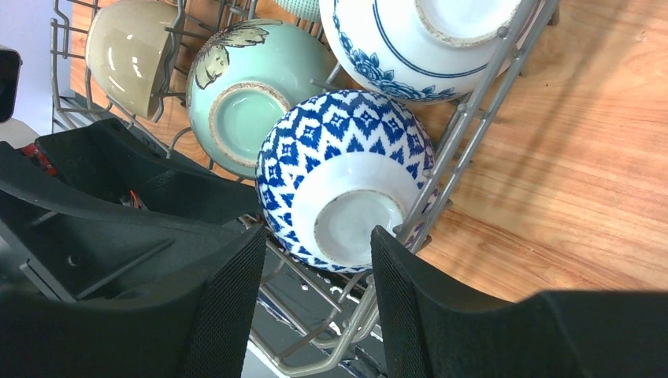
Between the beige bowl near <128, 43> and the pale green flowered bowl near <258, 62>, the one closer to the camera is the pale green flowered bowl.
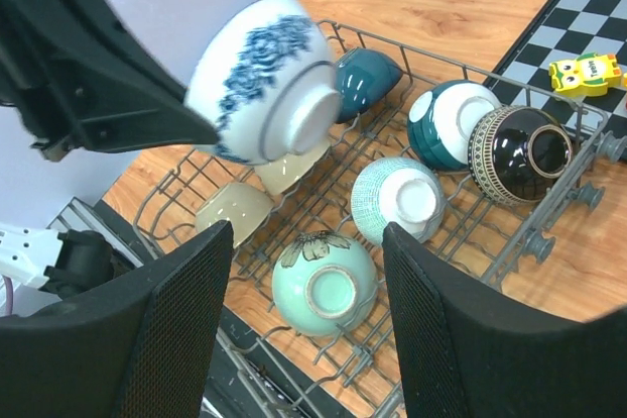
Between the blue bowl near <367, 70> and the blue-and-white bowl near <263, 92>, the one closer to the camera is the blue-and-white bowl.
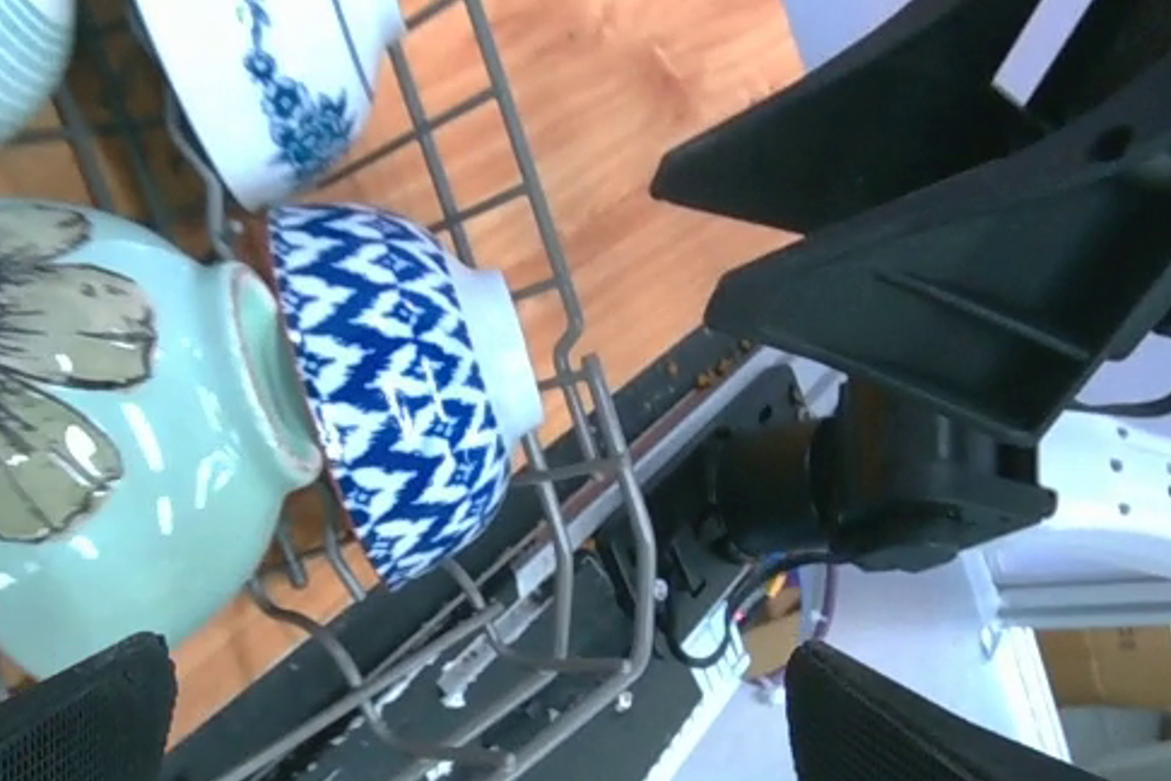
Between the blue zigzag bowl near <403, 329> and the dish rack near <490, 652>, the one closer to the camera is the blue zigzag bowl.
